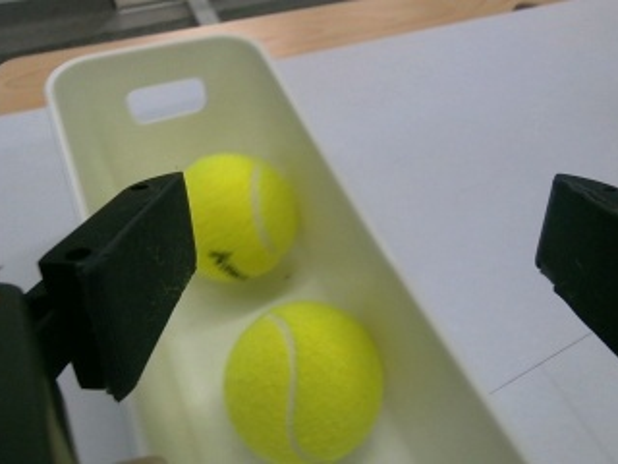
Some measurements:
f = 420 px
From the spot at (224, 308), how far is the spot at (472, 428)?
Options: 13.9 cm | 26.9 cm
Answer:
13.9 cm
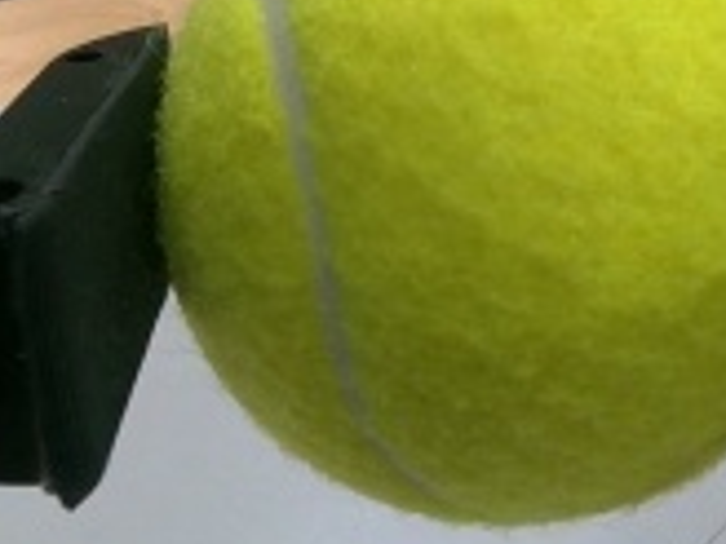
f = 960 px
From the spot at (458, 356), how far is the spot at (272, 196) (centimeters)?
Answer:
1.7 cm
